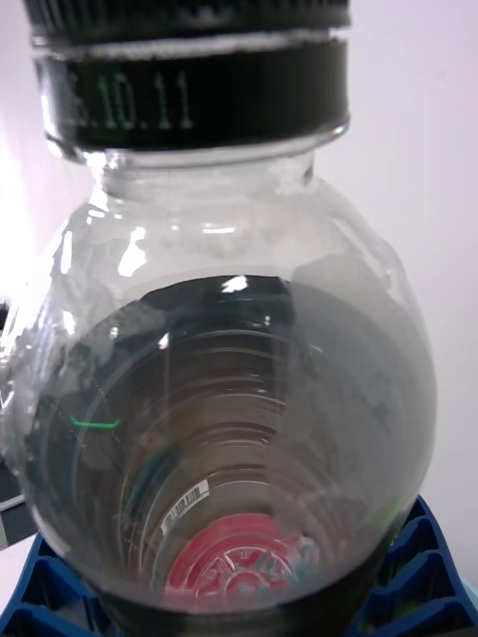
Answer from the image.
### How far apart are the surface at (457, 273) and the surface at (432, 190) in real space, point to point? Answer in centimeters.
Close to 10.8 cm.

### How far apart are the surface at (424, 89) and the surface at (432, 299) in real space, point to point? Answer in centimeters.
Close to 25.4 cm.

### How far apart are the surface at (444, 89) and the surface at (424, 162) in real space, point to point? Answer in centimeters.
Close to 8.1 cm.

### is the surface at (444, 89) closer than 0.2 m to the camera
nope

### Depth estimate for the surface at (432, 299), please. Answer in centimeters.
Approximately 51.1 cm.

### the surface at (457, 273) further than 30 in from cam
nope

